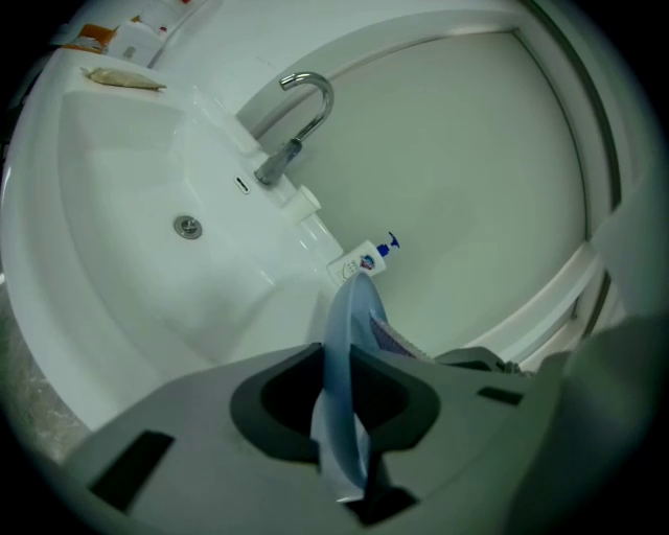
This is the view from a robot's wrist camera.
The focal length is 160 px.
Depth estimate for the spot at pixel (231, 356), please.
231mm
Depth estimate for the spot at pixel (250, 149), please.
341mm
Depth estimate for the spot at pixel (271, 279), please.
369mm
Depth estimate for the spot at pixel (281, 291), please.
362mm
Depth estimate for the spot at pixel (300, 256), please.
390mm
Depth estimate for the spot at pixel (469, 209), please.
503mm
